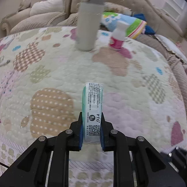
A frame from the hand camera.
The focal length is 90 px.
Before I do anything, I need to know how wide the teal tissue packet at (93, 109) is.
21 mm

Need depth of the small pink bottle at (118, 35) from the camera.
230 mm

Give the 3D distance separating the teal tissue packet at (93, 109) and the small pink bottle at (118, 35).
258 mm

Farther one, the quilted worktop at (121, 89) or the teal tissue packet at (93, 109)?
The quilted worktop

